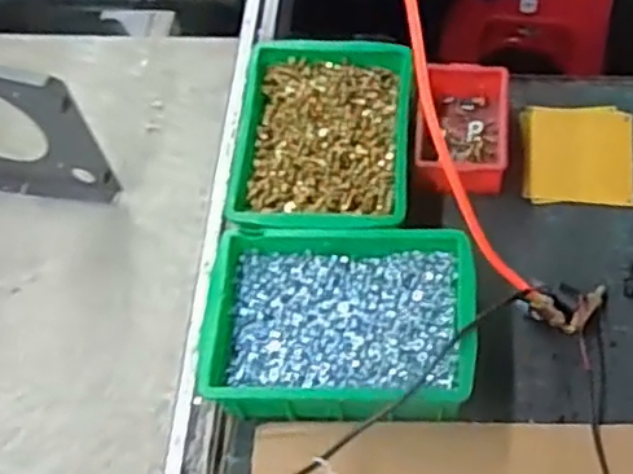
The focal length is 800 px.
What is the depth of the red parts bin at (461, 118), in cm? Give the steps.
Edges: (470, 64), (470, 193)
Physical span ≈ 14.4 cm
Span in pixels = 193 − 64 = 129 px
Distance = focal length × physical span ÷ span in pixels = 800 × 14.4 ÷ 129 = 89.3 cm
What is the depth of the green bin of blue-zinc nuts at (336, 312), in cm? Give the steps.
Edges: (200, 335), (477, 335)
Physical span ≈ 27.1 cm
Span in pixels = 477 − 200 = 277 px
Distance = focal length × physical span ÷ span in pixels = 800 × 27.1 ÷ 277 = 78.3 cm
